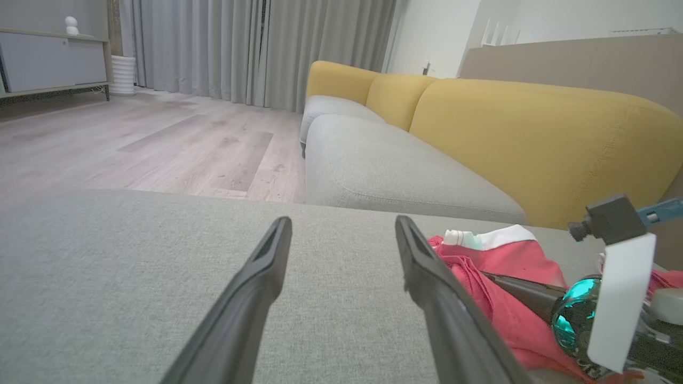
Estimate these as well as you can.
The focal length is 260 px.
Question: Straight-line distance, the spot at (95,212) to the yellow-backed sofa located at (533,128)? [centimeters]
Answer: about 101.7 centimeters

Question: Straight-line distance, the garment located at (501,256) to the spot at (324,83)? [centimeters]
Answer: about 273.4 centimeters

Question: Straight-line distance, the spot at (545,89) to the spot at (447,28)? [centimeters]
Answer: about 145.8 centimeters

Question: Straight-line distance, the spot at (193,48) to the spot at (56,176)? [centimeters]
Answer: about 278.8 centimeters

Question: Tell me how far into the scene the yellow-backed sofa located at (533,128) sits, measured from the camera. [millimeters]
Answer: about 770 millimeters

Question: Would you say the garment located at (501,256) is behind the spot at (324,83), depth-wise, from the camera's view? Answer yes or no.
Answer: no

